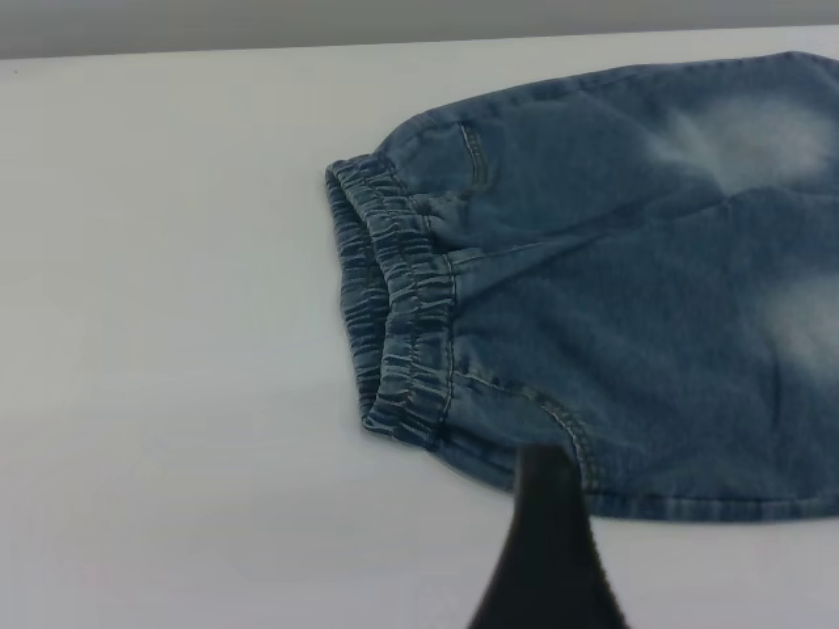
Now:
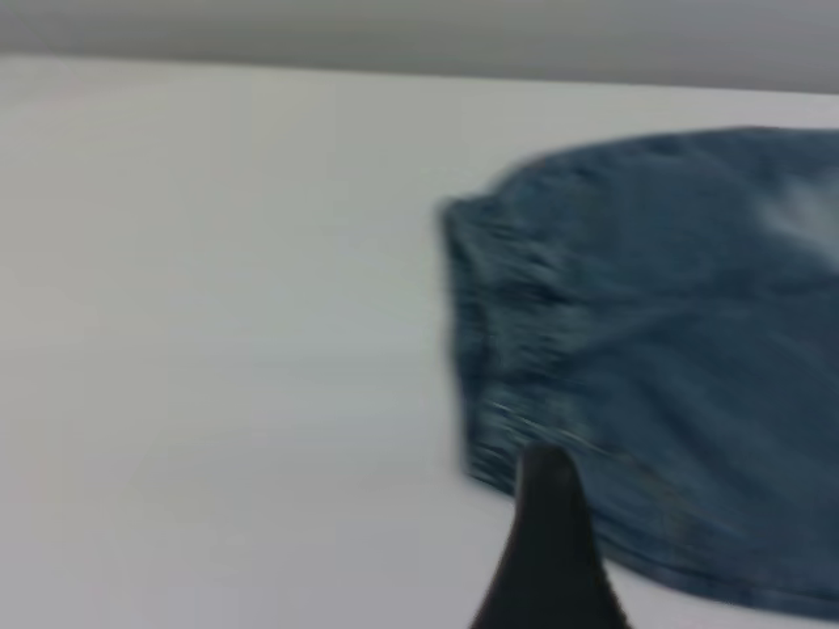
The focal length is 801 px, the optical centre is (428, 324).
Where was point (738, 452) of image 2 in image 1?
[639, 374]
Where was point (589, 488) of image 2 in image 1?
[492, 426]
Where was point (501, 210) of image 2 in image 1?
[387, 166]
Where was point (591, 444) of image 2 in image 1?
[492, 383]
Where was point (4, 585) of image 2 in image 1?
out of view
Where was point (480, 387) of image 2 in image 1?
[377, 341]
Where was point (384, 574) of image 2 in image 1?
[286, 538]
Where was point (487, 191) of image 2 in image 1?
[372, 150]
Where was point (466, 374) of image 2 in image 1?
[360, 329]
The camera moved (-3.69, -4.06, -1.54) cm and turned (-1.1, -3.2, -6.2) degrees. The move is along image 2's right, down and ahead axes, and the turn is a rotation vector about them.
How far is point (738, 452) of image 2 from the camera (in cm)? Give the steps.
Same point in image 1: (639, 374)
Lens distortion: small
Corrected for the turn = (639, 374) rotated by (1.1, 3.2, 6.2) degrees = (681, 385)
Shift in y = 385 - 452 = -67 px
Pixels from centre = 385 - 324 = 61 px
Depth = (focal length × move down - pixels from centre × move ahead) / shift = (801 × (-4.06) - 61 × (-1.54)) / (-67) = (-3252.06 - (-93.94)) / (-67) = -3158.12 / (-67) = 47.1 cm
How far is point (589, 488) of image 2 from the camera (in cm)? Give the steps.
Same point in image 1: (492, 426)
Lens distortion: small
Corrected for the turn = (492, 426) rotated by (1.1, 3.2, 6.2) degrees = (526, 420)
Shift in y = 420 - 488 = -68 px
Pixels from centre = 420 - 324 = 96 px
Depth = (focal length × move down - pixels from centre × move ahead) / shift = (801 × (-4.06) - 96 × (-1.54)) / (-68) = (-3252.06 - (-147.84)) / (-68) = -3104.22 / (-68) = 45.7 cm
